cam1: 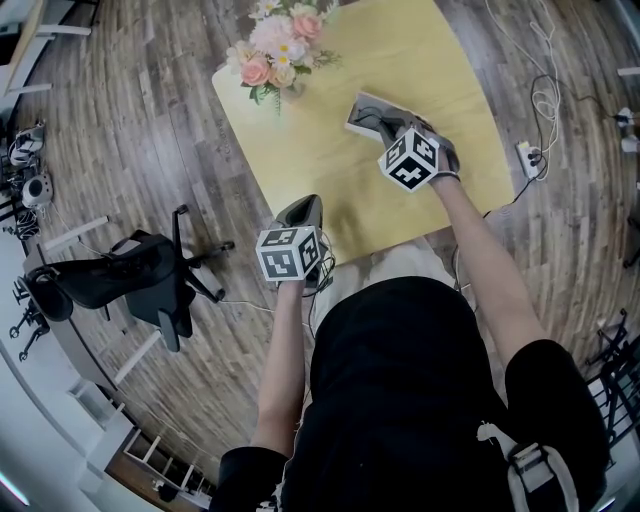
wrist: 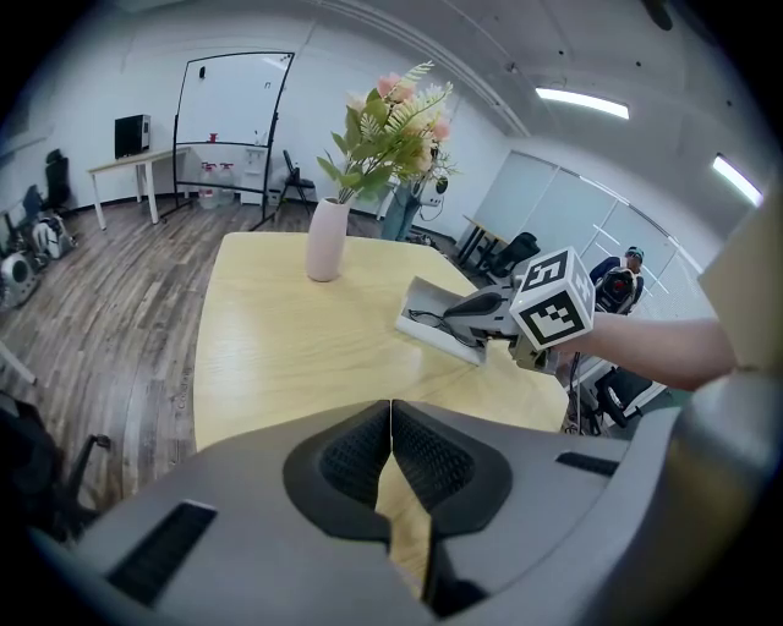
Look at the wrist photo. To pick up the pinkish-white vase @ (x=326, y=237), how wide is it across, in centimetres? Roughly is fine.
The pinkish-white vase @ (x=326, y=237) is roughly 5 centimetres across.
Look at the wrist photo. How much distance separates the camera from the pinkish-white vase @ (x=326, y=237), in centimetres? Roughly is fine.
The camera sees the pinkish-white vase @ (x=326, y=237) at a depth of 25 centimetres.
